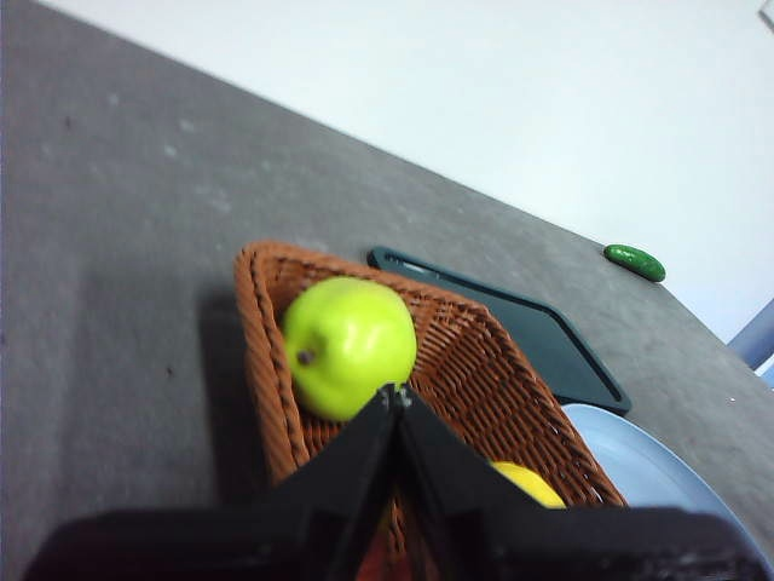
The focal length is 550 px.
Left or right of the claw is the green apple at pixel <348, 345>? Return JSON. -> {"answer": "left"}
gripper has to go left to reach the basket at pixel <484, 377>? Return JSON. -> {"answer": false}
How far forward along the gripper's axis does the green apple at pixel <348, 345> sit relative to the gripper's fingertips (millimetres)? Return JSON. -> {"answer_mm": 113}
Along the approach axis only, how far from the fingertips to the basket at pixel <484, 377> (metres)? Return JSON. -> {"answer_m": 0.207}
